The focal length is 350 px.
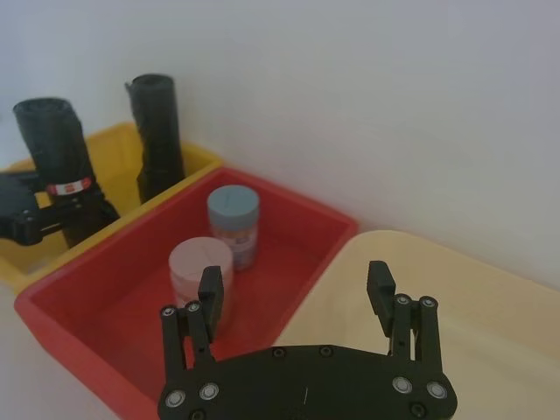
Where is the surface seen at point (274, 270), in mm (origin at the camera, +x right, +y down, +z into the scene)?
(-8, 65, 366)

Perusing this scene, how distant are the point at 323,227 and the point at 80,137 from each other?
240mm

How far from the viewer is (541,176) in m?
0.256

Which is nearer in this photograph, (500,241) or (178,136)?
(500,241)

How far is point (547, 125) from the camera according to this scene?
0.238 m

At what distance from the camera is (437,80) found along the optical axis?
0.852ft

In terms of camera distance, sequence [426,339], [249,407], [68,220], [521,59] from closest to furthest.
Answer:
[249,407]
[426,339]
[521,59]
[68,220]

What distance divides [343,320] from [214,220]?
155mm

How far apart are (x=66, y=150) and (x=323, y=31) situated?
0.785ft

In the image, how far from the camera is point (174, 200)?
0.346 meters

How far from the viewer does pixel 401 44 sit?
0.260m

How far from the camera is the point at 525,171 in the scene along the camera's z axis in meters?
0.260

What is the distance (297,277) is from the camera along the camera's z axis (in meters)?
0.360

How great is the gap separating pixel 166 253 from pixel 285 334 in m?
0.183

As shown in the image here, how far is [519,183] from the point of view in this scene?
0.266 metres

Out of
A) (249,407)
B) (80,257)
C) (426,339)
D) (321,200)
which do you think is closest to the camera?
(249,407)

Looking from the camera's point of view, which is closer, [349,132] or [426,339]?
[426,339]

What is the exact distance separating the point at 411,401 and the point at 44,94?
0.688m

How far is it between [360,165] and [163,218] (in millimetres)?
199

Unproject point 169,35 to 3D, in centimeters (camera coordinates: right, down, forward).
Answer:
(-12.2, -19.0, 37.2)

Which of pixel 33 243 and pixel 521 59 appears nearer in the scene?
pixel 521 59

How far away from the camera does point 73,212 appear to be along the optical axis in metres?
0.314

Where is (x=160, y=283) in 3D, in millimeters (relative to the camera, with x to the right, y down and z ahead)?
(-122, 75, 345)
